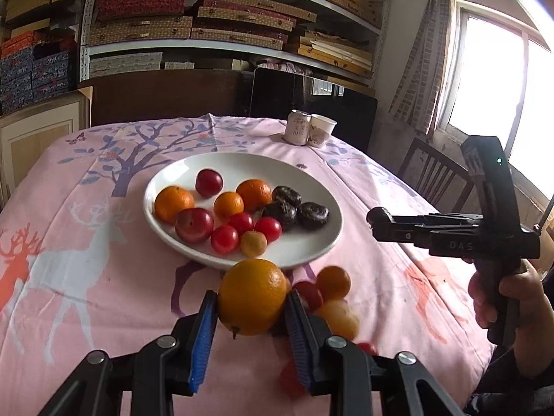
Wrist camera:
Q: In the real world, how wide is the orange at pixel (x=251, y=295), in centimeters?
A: Approximately 3.5 cm
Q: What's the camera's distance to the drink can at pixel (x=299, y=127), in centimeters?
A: Approximately 57.5 cm
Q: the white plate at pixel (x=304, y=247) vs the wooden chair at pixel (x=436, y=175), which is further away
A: The wooden chair
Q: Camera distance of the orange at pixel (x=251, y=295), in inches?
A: Approximately 4.7 in
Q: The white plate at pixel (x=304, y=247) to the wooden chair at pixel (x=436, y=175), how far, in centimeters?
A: Approximately 95.7 cm
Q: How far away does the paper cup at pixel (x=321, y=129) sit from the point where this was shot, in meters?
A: Approximately 0.583 m
